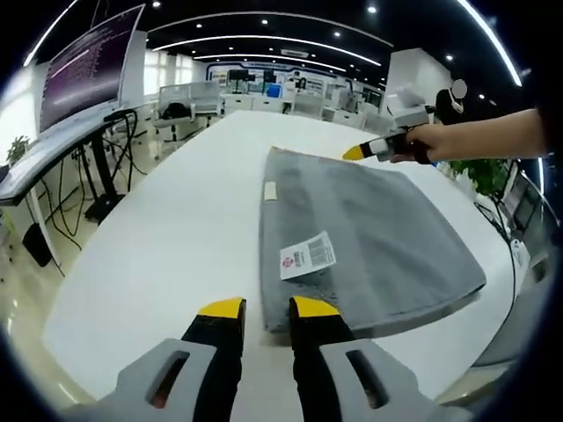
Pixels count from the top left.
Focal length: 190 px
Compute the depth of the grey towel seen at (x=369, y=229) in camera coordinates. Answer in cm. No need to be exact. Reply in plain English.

The grey towel seen at (x=369, y=229) has a depth from the camera of 22 cm.

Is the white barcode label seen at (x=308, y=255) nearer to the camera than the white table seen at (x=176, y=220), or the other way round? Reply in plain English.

When the white table seen at (x=176, y=220) and the white barcode label seen at (x=308, y=255) are compared by distance to the camera, the closer is the white barcode label.

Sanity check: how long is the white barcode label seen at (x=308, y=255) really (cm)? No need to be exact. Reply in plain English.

Along its longest axis, the white barcode label seen at (x=308, y=255) measures 5 cm.

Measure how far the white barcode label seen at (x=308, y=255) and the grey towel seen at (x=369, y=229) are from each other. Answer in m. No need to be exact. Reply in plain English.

Measured in 3D, the distance from the white barcode label seen at (x=308, y=255) to the grey towel seen at (x=369, y=229) is 0.12 m.

